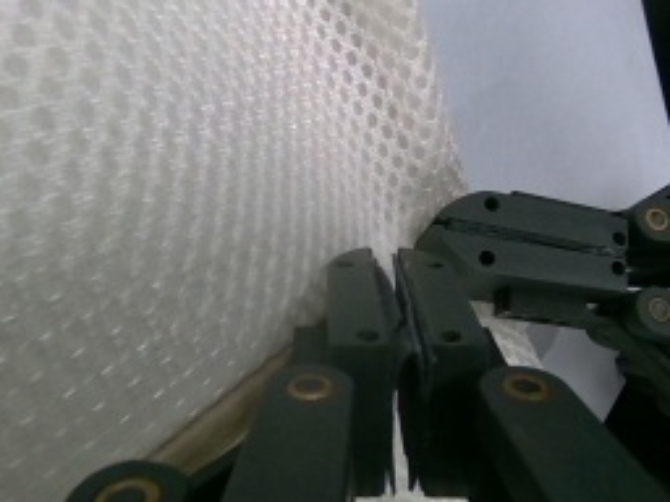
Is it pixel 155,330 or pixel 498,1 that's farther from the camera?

pixel 498,1

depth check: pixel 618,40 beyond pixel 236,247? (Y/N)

Y

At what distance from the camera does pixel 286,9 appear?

11.6 centimetres

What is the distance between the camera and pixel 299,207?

11.0 centimetres

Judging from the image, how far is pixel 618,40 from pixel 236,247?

21.5 centimetres

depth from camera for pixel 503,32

17.9 centimetres

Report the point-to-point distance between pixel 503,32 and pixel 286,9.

9.0 centimetres

